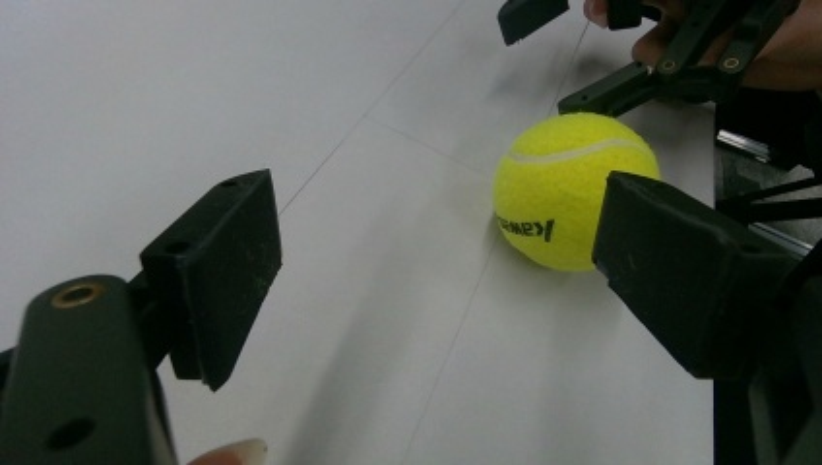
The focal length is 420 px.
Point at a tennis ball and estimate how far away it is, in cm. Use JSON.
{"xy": [561, 159], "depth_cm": 15.4}
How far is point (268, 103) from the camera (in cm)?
22.4
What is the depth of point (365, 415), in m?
0.149
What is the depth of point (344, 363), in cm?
15.8
